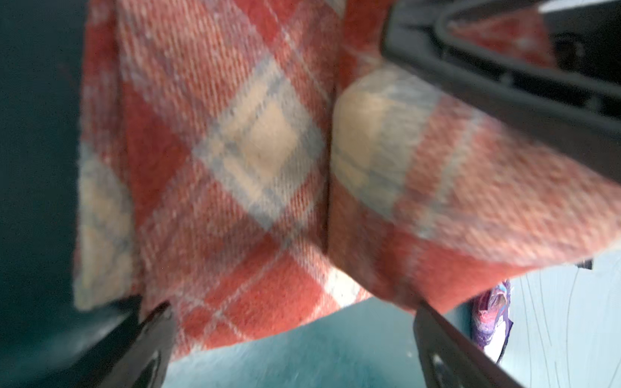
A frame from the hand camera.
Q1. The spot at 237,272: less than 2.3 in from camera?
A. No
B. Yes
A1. A

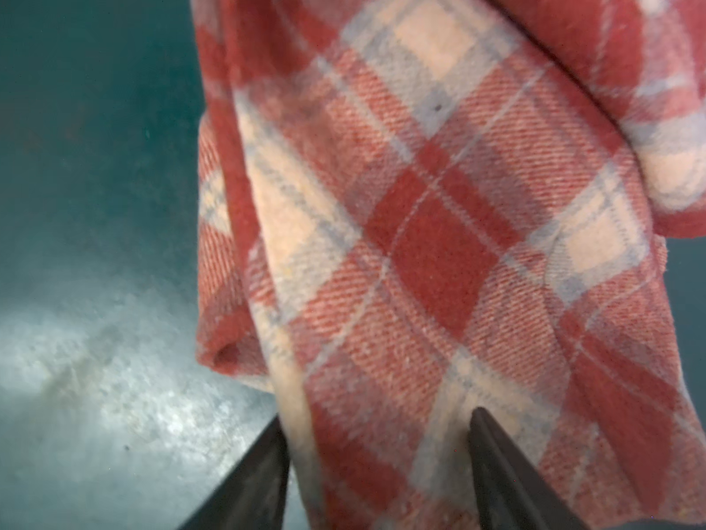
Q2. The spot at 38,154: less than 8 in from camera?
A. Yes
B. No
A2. A

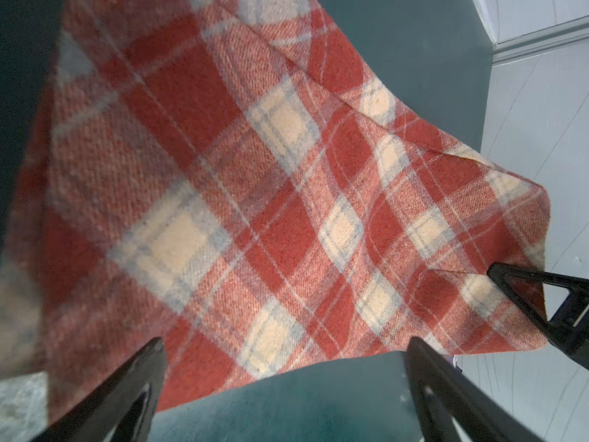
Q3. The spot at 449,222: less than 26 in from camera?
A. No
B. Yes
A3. B

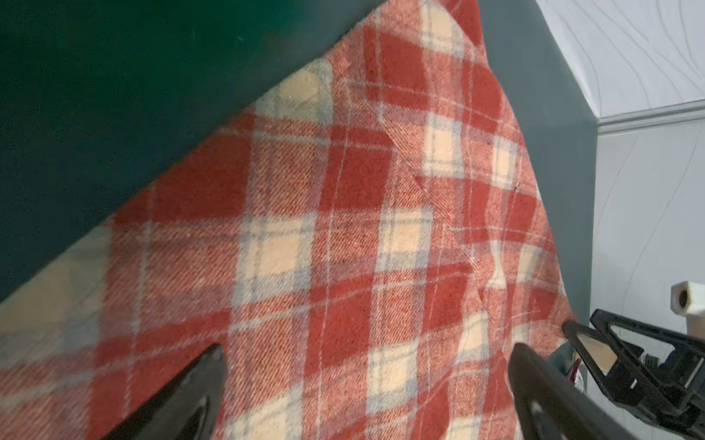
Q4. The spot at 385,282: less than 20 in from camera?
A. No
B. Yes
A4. B

